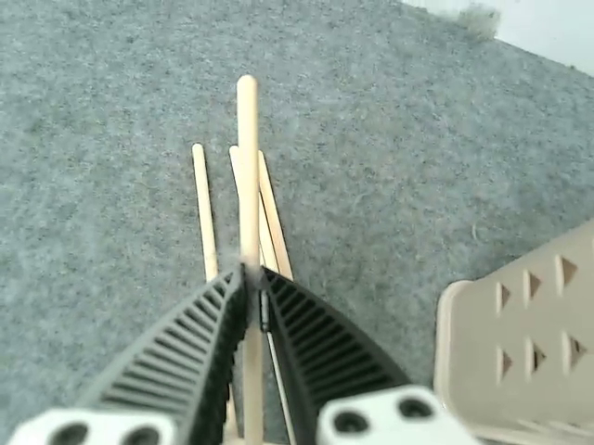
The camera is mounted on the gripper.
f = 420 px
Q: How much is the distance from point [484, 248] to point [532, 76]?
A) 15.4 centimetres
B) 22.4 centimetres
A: A
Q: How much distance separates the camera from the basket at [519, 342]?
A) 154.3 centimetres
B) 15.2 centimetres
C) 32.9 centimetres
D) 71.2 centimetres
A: B
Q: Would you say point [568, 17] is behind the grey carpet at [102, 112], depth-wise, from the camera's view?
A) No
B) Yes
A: B
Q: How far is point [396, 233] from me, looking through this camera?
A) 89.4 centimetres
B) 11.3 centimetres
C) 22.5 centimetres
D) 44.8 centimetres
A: C
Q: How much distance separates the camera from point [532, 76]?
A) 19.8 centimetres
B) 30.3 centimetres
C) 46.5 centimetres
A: B
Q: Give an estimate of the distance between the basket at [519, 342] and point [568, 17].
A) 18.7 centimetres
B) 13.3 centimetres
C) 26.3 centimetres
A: C
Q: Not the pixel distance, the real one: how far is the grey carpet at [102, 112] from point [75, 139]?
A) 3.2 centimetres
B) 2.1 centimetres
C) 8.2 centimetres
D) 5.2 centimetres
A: B
